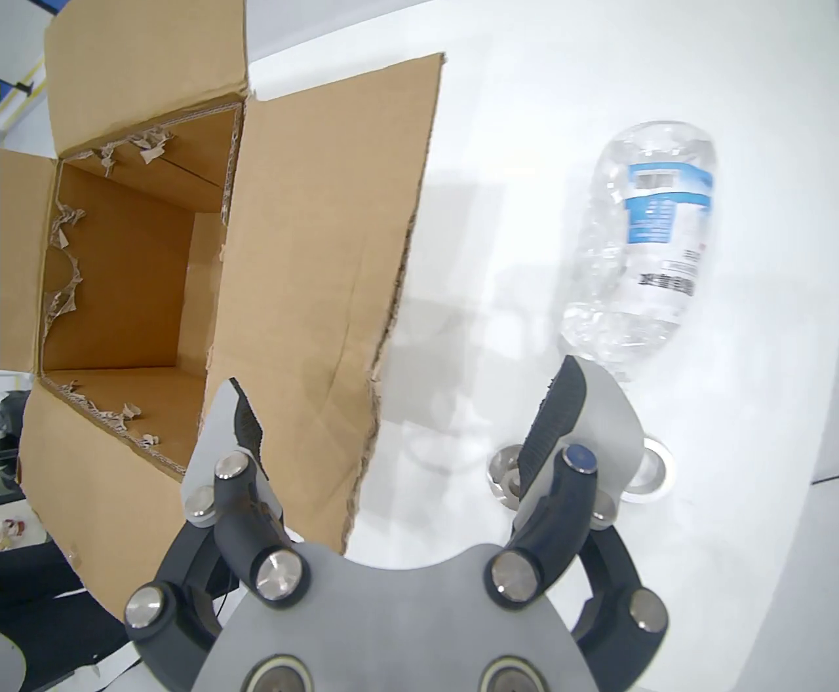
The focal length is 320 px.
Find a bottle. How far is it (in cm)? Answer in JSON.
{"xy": [645, 227], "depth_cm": 17.9}
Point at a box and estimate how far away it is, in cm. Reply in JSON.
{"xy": [202, 234], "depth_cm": 43.2}
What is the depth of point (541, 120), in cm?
26.2
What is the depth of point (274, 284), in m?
0.17
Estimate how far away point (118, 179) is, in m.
0.33
